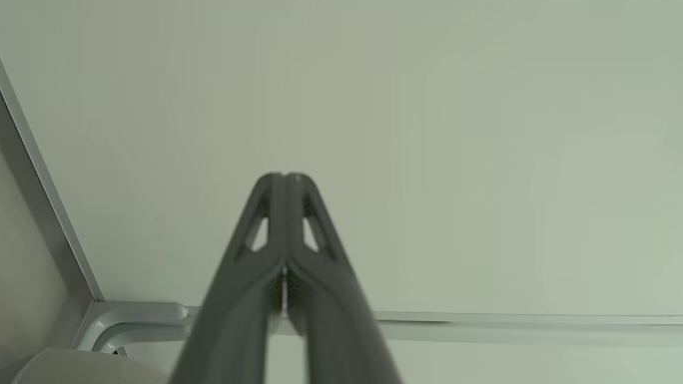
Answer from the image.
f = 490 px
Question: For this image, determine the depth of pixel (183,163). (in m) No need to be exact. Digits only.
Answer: 0.68

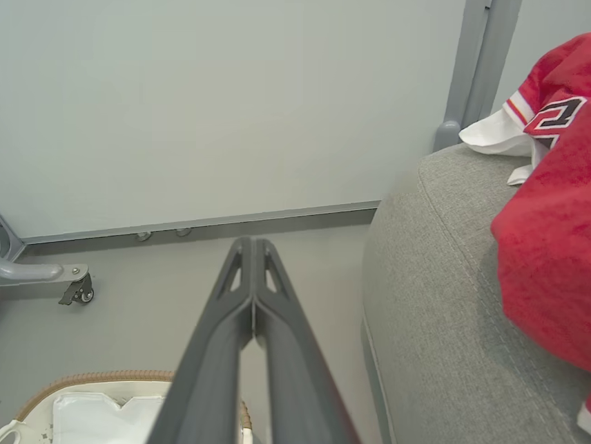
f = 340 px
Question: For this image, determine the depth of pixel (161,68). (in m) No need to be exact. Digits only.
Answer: 0.53

